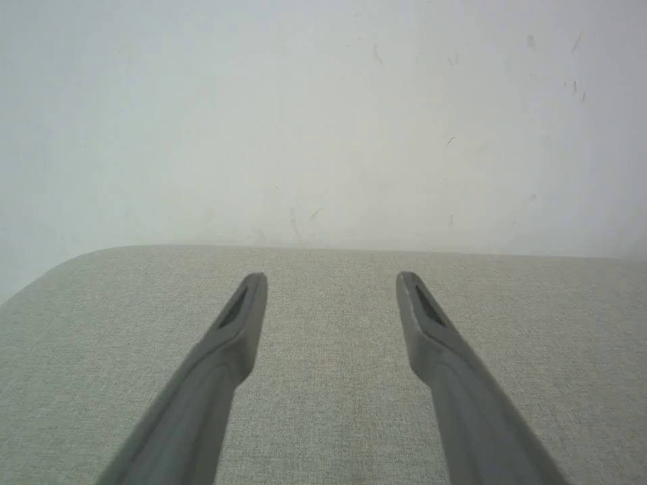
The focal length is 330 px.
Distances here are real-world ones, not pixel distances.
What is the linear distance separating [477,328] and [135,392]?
26.8 cm

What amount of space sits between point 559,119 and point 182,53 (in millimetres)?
541

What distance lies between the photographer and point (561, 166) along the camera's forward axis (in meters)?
0.489

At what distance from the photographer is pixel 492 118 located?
1.516 feet

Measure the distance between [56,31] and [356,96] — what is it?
41.3 centimetres

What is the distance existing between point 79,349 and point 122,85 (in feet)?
1.242

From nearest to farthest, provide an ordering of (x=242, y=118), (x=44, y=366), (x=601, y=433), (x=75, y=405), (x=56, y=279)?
(x=601, y=433), (x=75, y=405), (x=44, y=366), (x=56, y=279), (x=242, y=118)

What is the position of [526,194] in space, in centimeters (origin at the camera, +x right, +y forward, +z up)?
(32.9, 51.7, 7.8)

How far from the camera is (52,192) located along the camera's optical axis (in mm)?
566

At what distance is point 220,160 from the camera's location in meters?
0.522

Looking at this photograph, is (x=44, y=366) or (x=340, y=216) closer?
(x=44, y=366)

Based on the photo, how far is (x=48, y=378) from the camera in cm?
24.6

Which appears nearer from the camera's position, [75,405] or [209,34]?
[75,405]

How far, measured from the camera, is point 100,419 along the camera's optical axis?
215 millimetres

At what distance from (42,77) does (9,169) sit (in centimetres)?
17.8

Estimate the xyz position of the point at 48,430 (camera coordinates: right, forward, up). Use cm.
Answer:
(-17.2, 21.0, -11.8)

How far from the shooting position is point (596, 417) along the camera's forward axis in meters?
0.204

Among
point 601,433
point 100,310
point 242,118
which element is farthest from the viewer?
point 242,118

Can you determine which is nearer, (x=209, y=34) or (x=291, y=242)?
(x=209, y=34)

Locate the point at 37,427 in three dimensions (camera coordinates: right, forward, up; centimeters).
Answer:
(-18.1, 21.2, -11.7)

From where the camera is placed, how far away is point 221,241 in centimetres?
59.7

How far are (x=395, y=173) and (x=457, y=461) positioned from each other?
48.5cm

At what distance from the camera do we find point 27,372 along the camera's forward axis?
0.252 metres
